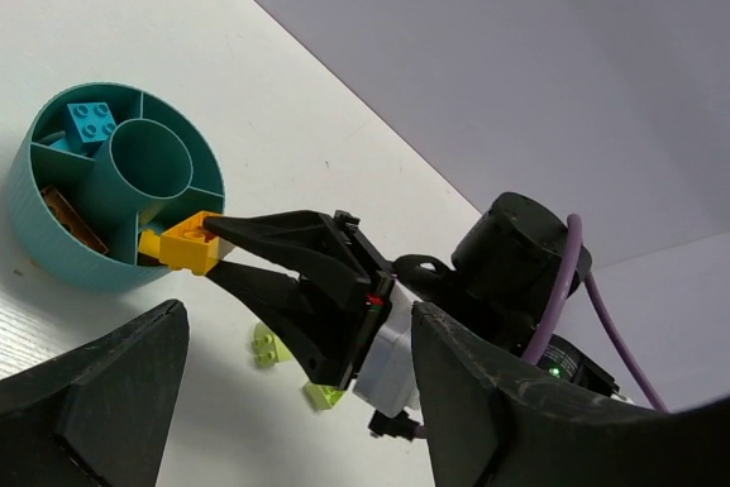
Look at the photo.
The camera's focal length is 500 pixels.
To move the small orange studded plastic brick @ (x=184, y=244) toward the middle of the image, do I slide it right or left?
right
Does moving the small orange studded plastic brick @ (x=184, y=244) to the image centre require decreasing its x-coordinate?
no
